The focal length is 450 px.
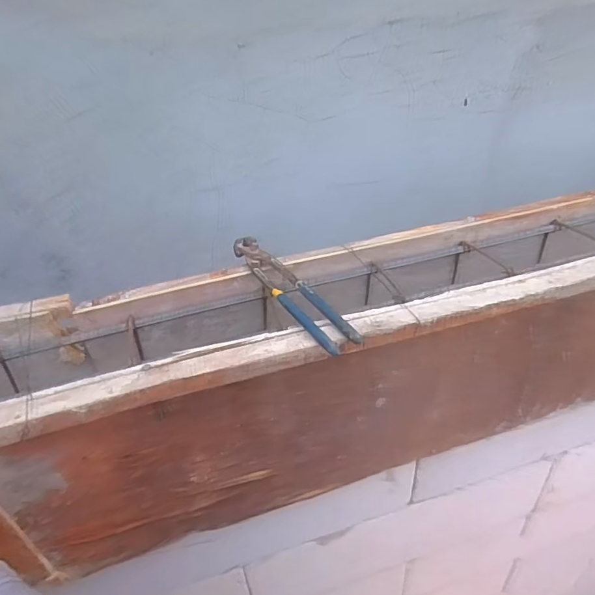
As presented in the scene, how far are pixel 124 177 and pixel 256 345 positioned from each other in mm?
835

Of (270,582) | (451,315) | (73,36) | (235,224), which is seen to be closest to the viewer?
(451,315)

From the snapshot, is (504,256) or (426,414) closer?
(426,414)

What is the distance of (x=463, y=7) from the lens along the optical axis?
1.160 metres

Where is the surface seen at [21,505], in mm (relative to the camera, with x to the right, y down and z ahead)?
(-297, 223, 483)

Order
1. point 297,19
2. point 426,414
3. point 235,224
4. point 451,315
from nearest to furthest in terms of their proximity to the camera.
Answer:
point 451,315
point 426,414
point 297,19
point 235,224

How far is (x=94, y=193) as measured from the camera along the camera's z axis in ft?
3.650

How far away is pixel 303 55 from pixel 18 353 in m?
0.937

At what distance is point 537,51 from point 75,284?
146.5cm

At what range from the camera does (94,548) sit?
55.9cm

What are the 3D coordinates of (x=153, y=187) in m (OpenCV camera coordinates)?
(-0.367, -0.282, 1.151)

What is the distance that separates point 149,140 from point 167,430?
0.823m

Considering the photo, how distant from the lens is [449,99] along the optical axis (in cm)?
129.5

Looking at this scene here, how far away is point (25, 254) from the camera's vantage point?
45.39 inches

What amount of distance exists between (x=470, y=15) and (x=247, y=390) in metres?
1.192

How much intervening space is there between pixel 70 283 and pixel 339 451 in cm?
93.7

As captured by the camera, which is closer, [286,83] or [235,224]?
[286,83]

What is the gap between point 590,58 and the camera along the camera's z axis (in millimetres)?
1365

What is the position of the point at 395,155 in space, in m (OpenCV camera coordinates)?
(0.282, -0.410, 1.296)

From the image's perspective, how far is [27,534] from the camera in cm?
50.2

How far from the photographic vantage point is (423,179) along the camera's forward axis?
53.53 inches

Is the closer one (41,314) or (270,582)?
(41,314)

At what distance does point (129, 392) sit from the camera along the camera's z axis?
0.413 meters
